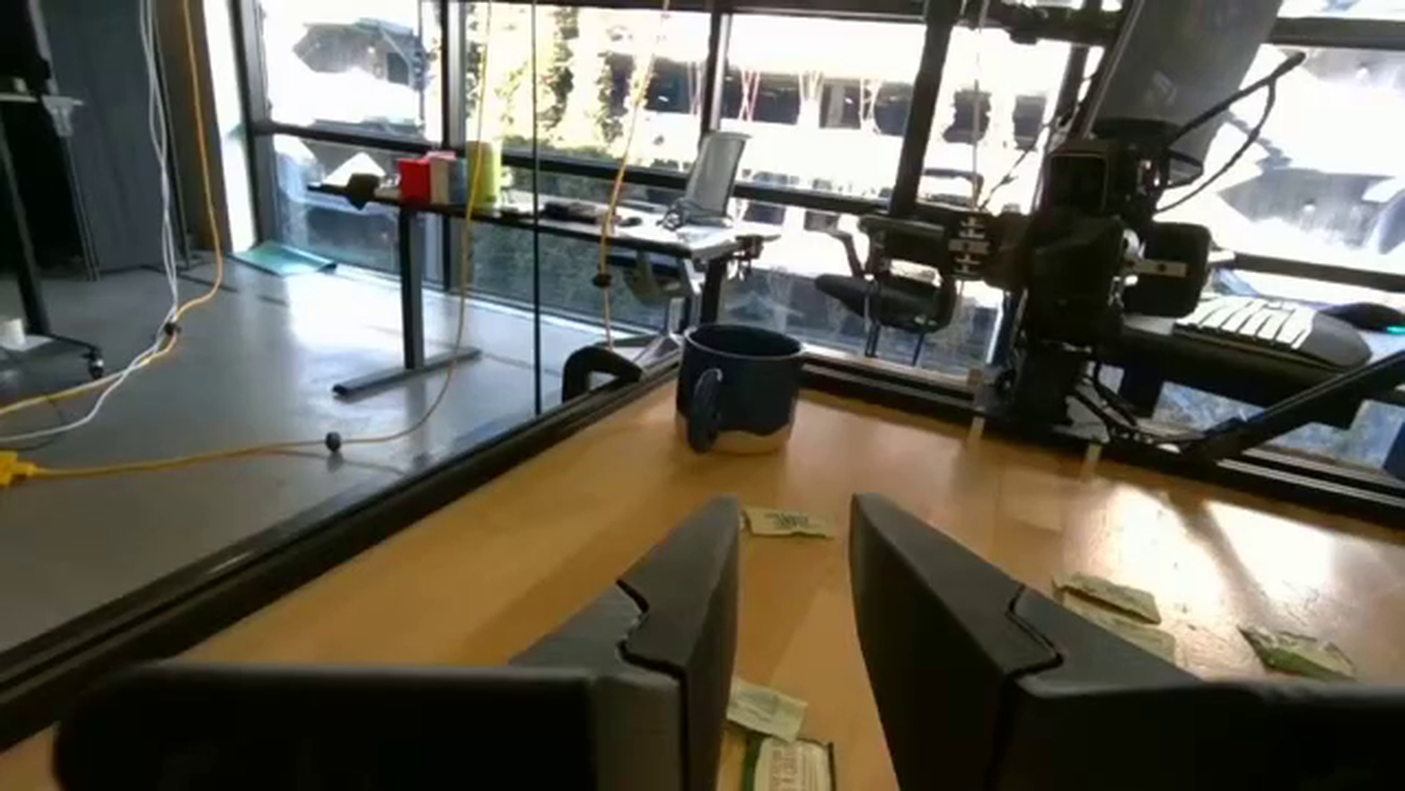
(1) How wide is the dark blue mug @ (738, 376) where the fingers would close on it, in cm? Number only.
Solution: 9.9
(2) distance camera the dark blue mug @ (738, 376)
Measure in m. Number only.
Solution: 0.565
